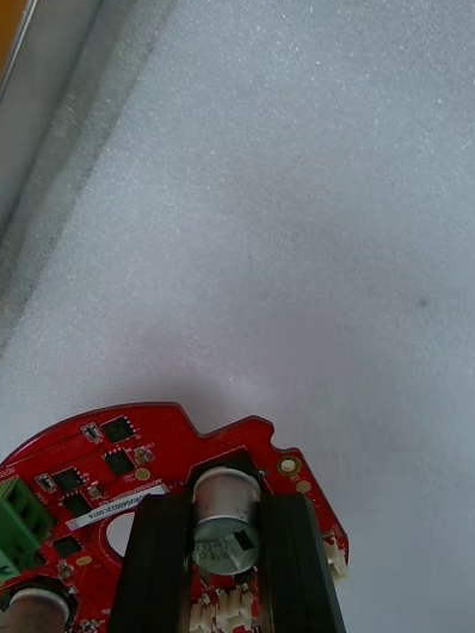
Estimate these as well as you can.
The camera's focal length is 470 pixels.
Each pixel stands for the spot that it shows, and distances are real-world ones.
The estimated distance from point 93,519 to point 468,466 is 12 cm.
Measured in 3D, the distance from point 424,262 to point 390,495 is 8 cm.
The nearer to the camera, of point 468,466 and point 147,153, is point 147,153.
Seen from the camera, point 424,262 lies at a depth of 13 cm.
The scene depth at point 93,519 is 12 cm.
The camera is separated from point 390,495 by 16 cm.
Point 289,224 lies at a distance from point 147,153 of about 4 cm.
